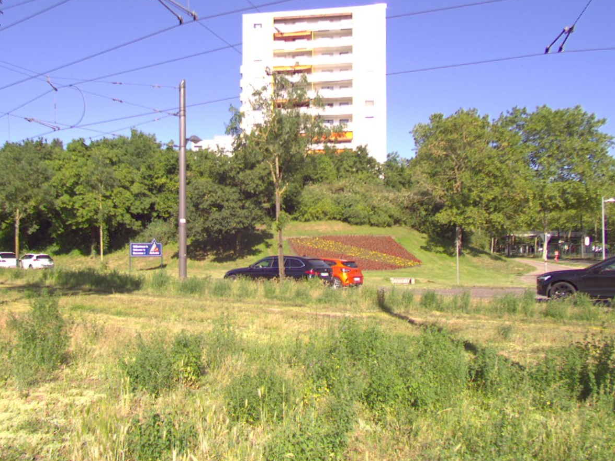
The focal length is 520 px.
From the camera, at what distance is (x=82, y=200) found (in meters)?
42.9

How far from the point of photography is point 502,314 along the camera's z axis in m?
12.2

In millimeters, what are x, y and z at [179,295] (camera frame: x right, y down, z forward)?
(-3866, 1908, 15370)

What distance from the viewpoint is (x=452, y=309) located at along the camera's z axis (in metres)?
12.7

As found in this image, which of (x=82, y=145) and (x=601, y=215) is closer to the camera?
(x=82, y=145)

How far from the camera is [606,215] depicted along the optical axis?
261 ft

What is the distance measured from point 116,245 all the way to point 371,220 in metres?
23.5

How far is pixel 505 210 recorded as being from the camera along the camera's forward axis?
41.5m

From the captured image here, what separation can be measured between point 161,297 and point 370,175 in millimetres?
44135

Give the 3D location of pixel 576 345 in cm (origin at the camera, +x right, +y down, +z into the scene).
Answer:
(395, 167, 829)

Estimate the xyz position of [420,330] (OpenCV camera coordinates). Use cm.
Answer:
(198, 174, 960)

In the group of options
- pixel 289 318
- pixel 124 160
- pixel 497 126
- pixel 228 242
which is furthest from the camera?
pixel 124 160

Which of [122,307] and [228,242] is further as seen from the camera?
[228,242]

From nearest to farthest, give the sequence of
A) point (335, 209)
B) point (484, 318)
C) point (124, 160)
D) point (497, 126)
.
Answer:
point (484, 318) → point (497, 126) → point (335, 209) → point (124, 160)

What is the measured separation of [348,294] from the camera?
13.9 metres

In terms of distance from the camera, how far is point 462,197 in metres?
43.0

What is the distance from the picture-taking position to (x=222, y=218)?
35.3 metres

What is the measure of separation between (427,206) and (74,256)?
3387 centimetres

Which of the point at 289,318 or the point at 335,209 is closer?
the point at 289,318

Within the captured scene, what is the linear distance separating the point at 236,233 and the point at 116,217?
11.9m

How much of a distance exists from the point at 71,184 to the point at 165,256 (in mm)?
9849

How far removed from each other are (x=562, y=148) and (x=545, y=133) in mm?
3966

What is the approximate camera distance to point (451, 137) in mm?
42276
